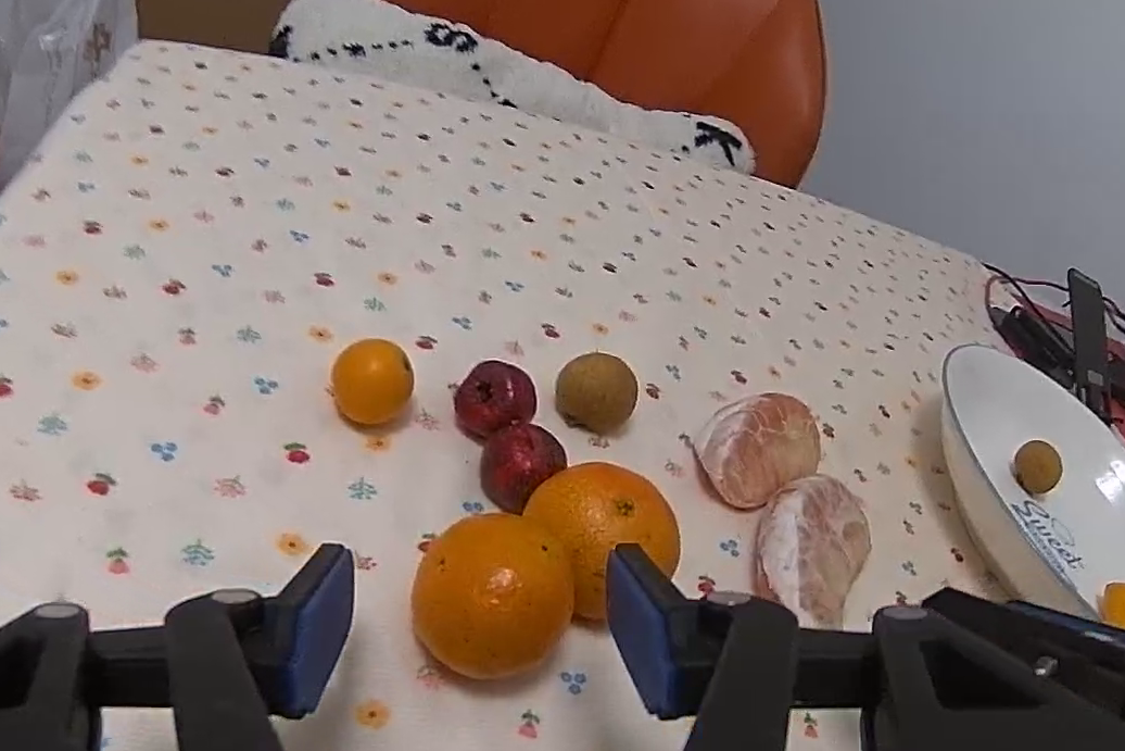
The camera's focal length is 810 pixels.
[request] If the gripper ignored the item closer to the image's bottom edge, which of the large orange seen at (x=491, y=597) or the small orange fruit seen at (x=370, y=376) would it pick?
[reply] the small orange fruit
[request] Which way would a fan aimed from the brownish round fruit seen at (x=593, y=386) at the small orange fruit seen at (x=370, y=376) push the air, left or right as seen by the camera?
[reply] left
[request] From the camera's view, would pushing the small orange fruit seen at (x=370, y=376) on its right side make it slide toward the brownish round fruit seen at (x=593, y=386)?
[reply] no
